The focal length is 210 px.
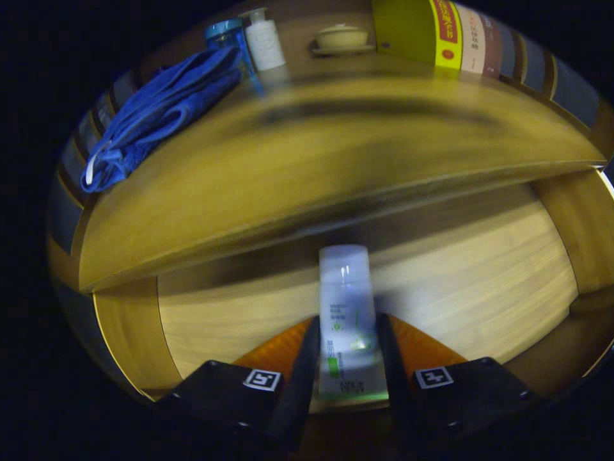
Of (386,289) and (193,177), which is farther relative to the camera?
(386,289)

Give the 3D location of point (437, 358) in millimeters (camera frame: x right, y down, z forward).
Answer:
(53, 64, 61)

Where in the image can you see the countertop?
(332, 148)

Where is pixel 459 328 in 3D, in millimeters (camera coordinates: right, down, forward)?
(118, 91, 117)

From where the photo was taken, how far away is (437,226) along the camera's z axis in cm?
15.9

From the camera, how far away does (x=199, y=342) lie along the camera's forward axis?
0.571 ft

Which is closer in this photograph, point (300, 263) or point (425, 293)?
point (425, 293)

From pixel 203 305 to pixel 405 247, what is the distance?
21.1cm

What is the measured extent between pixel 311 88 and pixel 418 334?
0.185 meters

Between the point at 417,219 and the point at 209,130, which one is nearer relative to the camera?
the point at 209,130

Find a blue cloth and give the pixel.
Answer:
(160, 115)

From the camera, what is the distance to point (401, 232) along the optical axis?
167mm

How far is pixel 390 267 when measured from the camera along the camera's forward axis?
0.157 m

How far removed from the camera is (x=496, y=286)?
120 millimetres

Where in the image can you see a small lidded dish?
(340, 38)

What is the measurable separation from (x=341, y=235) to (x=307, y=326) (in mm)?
93

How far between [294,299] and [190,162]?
0.138m

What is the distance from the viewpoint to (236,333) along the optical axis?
6.60 inches

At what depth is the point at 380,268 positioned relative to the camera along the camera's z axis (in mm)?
158

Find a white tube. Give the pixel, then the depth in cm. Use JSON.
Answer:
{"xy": [348, 321], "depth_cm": 11.2}

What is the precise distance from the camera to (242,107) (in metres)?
0.115

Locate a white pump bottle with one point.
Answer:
(263, 41)
